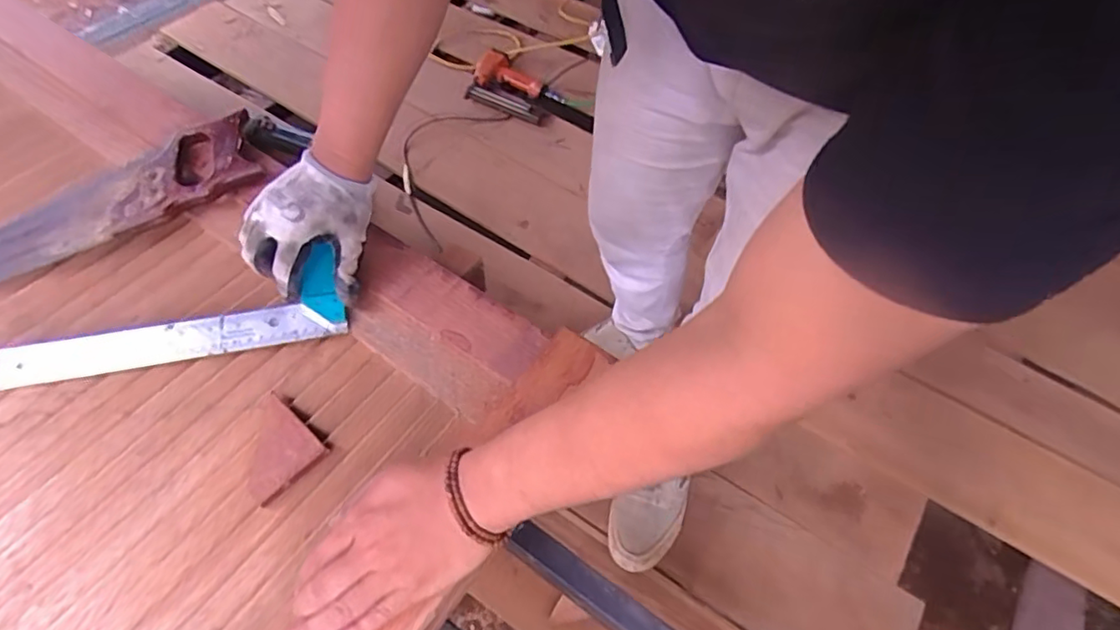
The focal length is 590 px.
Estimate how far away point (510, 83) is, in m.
1.53
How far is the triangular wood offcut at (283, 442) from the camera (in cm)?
50.6
